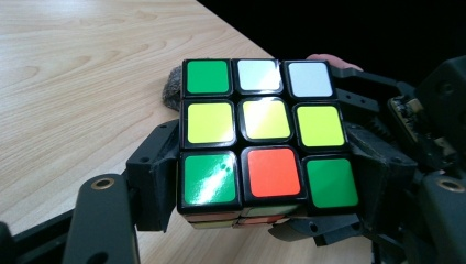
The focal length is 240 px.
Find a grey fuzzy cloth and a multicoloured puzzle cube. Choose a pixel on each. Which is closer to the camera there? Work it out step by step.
Grey fuzzy cloth: at (170, 94), depth ≈ 24.2 cm
Multicoloured puzzle cube: at (266, 172), depth ≈ 7.8 cm
Depths: 7.8 < 24.2
Closer to the camera: multicoloured puzzle cube
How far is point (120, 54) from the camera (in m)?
0.274
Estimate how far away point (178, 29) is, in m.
0.386
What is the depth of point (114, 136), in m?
0.198
